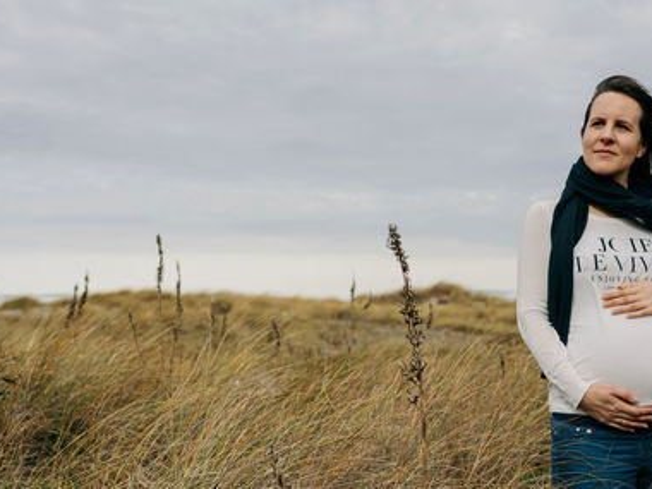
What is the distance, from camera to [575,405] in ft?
7.18

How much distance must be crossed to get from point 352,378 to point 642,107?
270 cm

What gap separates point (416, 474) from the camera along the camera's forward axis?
9.61 ft

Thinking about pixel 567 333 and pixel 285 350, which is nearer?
pixel 567 333

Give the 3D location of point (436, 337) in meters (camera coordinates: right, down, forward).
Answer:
(1.71, 1.43, 11.60)

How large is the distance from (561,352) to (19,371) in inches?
130

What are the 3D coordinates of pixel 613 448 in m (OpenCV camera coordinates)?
(0.85, 0.61, 2.18)

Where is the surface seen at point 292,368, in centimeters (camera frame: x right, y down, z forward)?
(-25, 96, 594)

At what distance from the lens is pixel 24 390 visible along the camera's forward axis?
4.36m

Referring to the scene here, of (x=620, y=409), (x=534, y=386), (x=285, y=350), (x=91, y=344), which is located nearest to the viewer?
(x=620, y=409)

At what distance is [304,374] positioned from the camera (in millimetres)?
5156

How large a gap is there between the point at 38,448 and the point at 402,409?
199 centimetres

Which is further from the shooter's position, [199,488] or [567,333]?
[199,488]

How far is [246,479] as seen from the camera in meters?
2.91

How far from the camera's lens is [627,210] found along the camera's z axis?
7.75 feet

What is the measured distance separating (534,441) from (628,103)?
75.9 inches

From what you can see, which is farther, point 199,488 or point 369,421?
point 369,421

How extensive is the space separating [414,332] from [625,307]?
3.07 feet

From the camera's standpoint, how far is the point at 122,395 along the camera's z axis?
15.0 feet

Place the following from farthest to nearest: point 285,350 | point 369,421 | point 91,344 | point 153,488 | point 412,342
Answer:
1. point 285,350
2. point 91,344
3. point 369,421
4. point 153,488
5. point 412,342

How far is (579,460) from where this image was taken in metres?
2.28

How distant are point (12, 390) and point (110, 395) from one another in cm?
52

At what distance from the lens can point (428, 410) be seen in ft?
12.0
